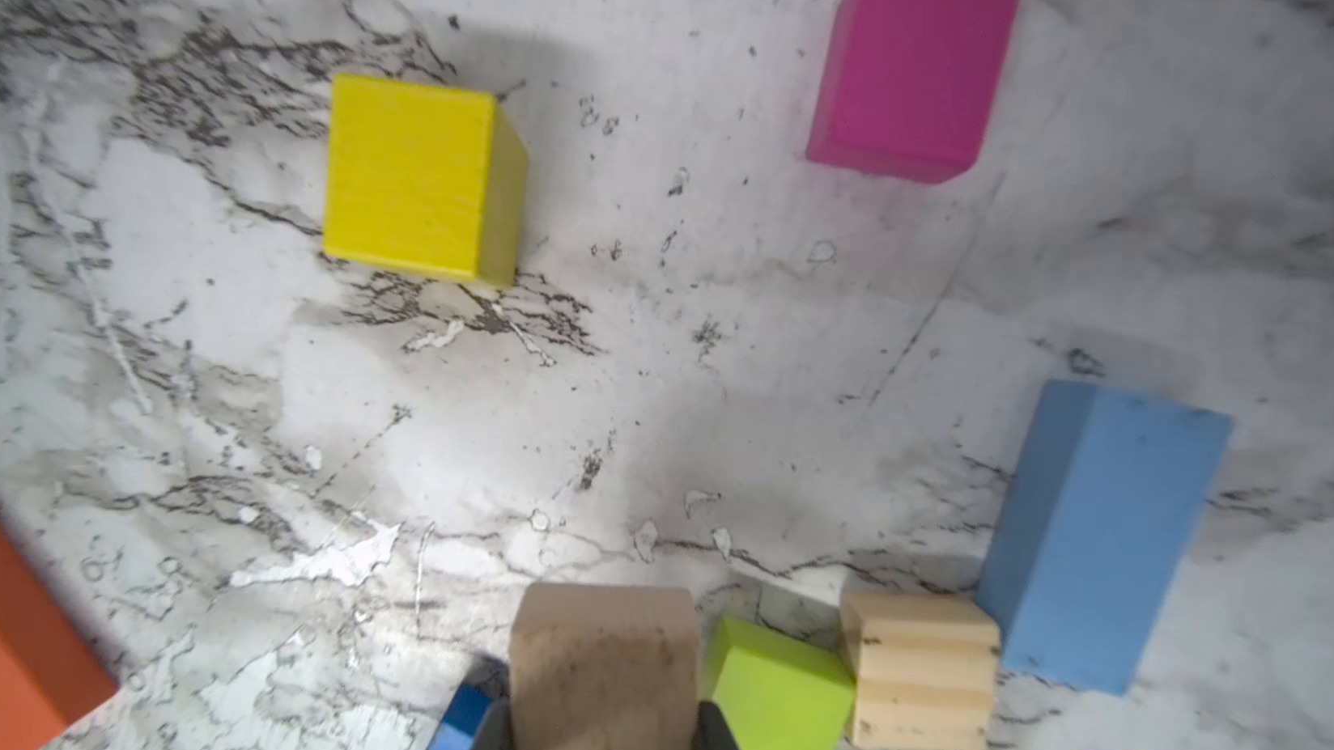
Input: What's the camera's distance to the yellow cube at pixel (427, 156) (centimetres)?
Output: The camera is 9.7 centimetres from the yellow cube at pixel (427, 156).
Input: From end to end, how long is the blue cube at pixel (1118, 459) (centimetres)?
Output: That's around 6.0 centimetres.
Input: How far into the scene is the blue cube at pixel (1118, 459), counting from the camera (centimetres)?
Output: The blue cube at pixel (1118, 459) sits about 11.2 centimetres away.
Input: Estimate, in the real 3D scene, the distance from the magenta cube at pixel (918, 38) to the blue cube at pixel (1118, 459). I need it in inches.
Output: Around 3.5 inches, point to point.
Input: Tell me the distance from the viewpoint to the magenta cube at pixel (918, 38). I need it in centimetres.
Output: Maybe 10.2 centimetres.
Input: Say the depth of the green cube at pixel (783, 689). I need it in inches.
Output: 4.8 inches.
